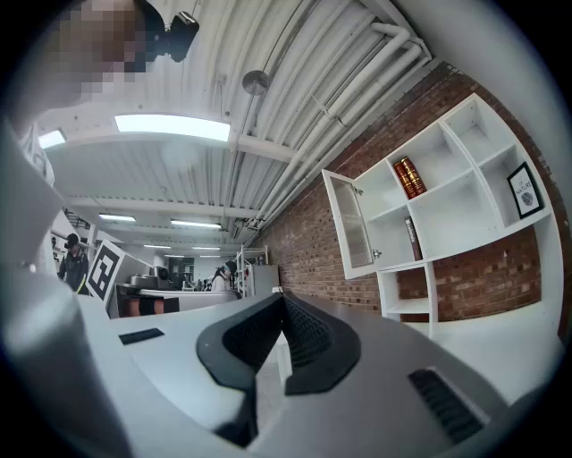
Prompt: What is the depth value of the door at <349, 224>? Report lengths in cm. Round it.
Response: About 71 cm.

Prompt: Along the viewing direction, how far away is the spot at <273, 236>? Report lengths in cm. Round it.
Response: The spot at <273, 236> sits about 301 cm away.

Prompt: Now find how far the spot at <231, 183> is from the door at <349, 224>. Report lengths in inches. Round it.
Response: Approximately 88 in.

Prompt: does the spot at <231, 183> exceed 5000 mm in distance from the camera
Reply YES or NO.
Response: NO

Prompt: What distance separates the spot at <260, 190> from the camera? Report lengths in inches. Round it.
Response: It's 103 in away.

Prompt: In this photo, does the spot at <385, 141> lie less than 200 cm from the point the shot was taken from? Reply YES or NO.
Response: YES

